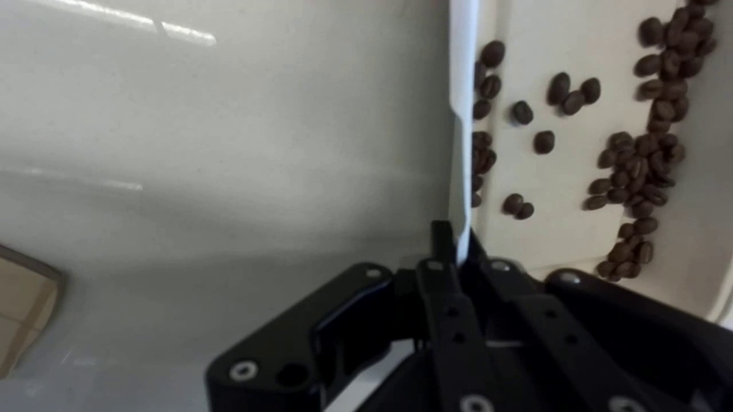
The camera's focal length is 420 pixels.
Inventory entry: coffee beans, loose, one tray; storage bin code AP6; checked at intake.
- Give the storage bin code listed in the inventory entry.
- AP6
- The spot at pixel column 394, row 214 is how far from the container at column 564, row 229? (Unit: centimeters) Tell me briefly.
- Straight line: 9.1 cm.
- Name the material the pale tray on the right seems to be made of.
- Probably plastic
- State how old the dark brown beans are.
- Can't tell from the photo
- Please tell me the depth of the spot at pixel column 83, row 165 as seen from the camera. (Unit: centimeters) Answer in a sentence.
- I'd say 16.2 cm.
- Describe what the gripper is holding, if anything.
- The gripper seems to be holding a thin, white, strip-like object.
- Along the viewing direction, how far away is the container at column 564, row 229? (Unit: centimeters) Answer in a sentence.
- The camera is 21.7 cm from the container at column 564, row 229.
